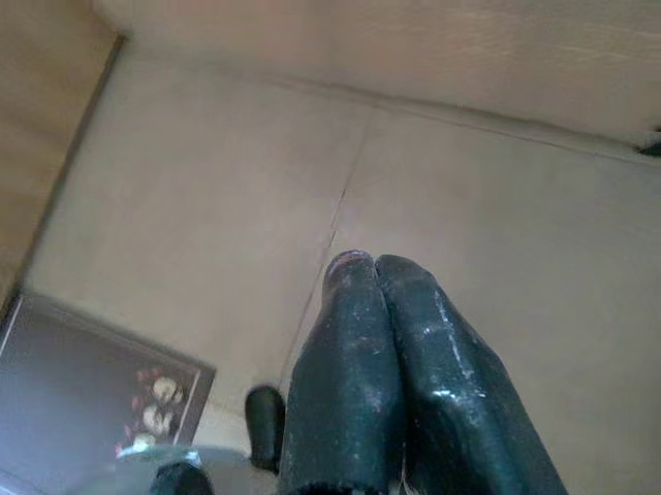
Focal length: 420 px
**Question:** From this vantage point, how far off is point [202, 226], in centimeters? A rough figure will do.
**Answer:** The distance between the lens and point [202, 226] is 75 centimeters.

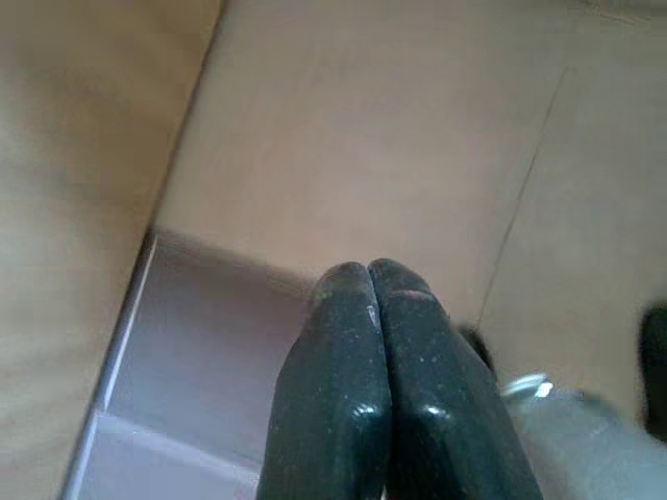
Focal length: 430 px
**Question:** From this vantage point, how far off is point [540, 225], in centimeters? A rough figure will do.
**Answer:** The distance between the lens and point [540, 225] is 63 centimeters.

